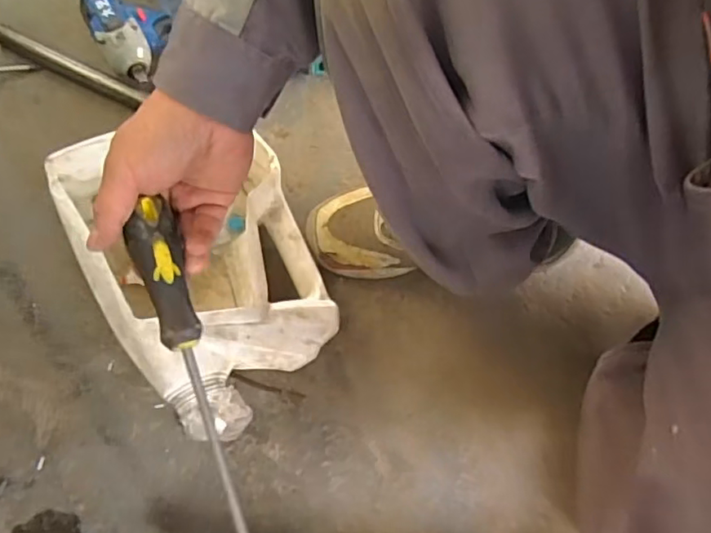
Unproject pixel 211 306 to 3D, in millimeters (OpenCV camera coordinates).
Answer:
(-156, 43, 589)

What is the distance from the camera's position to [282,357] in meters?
0.519

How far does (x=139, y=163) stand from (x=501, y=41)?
0.211 m

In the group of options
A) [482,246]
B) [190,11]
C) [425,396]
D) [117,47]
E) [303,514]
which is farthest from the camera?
[117,47]

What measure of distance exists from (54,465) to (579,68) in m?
0.544

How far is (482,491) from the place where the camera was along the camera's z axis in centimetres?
54.9

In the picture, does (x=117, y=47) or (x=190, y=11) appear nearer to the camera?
(x=190, y=11)

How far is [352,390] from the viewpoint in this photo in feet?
1.874

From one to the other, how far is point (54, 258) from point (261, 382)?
0.900 feet

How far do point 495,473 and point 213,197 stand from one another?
38.6 centimetres

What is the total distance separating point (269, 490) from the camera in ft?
1.720

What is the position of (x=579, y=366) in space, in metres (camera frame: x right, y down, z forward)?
(0.229, 0.104, 0.601)

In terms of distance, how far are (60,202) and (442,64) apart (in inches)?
16.01

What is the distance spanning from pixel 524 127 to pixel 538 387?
403 mm

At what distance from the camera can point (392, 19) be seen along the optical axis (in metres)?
0.234

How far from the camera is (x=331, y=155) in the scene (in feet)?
2.210

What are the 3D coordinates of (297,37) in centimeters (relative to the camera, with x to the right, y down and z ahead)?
(-3.5, -13.4, 33.1)

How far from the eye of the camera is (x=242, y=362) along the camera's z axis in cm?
52.1

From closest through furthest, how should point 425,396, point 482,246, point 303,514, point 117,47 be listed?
1. point 482,246
2. point 303,514
3. point 425,396
4. point 117,47

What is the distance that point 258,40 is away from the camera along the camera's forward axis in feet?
1.064

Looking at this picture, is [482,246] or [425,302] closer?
[482,246]

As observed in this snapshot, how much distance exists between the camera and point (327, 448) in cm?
54.7

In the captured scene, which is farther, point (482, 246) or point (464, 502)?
point (464, 502)
